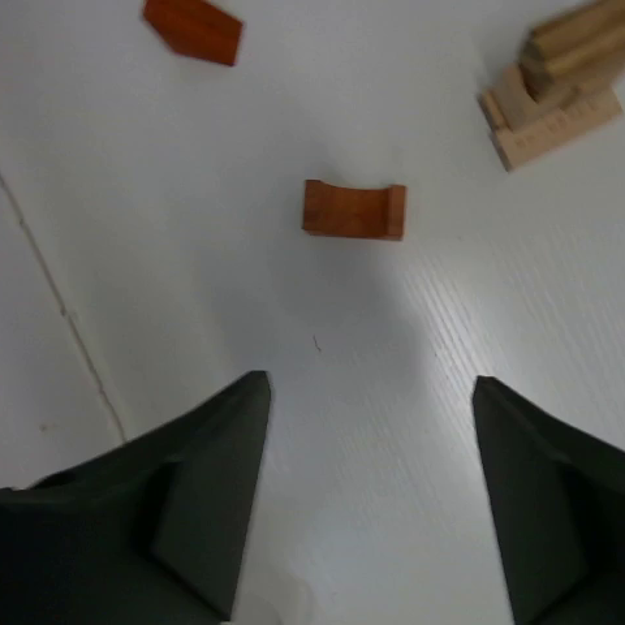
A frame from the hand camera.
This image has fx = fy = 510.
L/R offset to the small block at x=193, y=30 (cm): left by 10.8
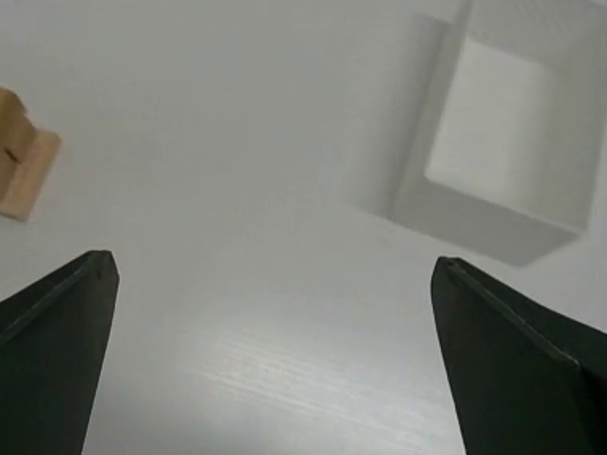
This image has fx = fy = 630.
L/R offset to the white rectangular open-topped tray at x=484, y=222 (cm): right by 15.6
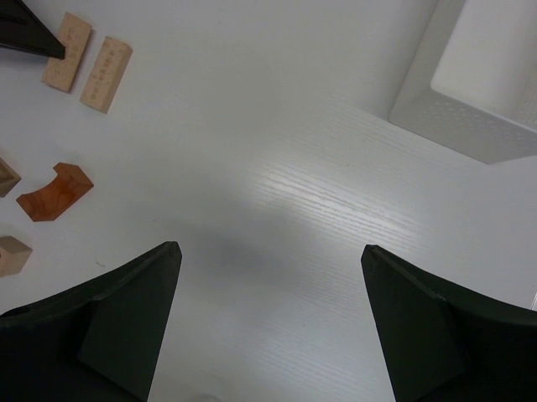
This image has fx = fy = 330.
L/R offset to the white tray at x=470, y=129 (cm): right by 17.4
